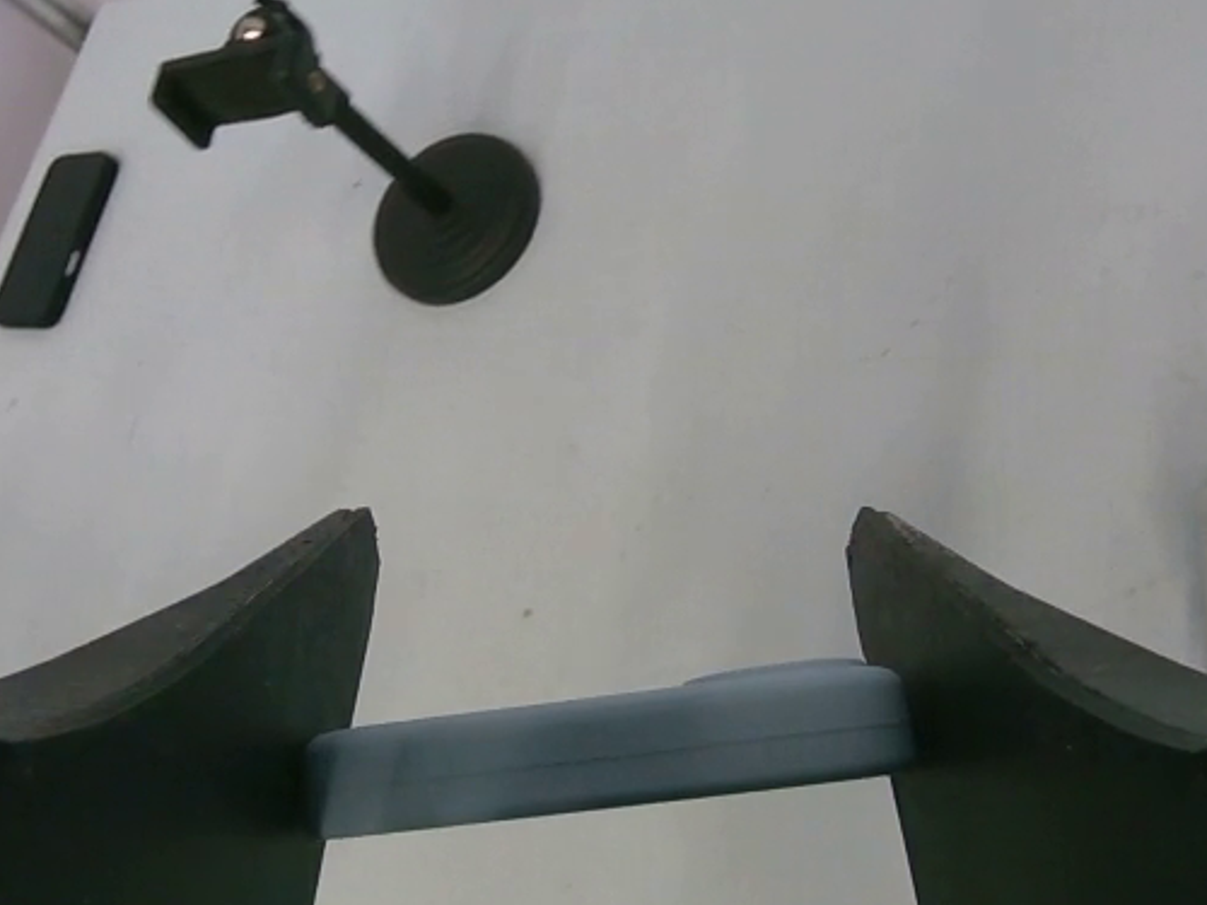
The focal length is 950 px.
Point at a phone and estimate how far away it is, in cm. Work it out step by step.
Pixel: (76, 184)
Edges: (20, 328), (91, 153)
Size in pixels = √((91 - 20)² + (328 - 153)²) = 189 px
Real size ≈ 15.0 cm
Depth = focal length × real size / size in pixels = 950 × 15.0 / 189 = 75.4 cm
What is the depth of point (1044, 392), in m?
0.406
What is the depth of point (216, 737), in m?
0.089
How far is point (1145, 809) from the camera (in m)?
0.065
